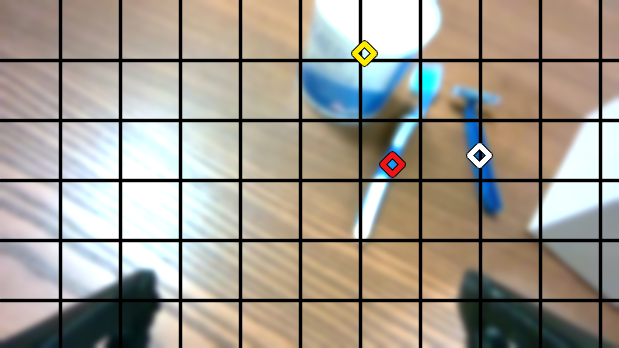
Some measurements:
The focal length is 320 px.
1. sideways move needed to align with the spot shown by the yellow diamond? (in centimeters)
Right by 3.3 cm.
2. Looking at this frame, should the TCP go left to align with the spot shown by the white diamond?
No.
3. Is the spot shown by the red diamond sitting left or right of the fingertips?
Right.
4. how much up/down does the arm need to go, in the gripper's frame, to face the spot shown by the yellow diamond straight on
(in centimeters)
Up by 5.5 cm.
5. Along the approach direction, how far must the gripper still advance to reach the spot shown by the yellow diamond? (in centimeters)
13.2 cm.
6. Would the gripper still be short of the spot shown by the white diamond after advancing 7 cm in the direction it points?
Yes.
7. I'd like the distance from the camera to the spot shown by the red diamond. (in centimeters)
22.7 cm.
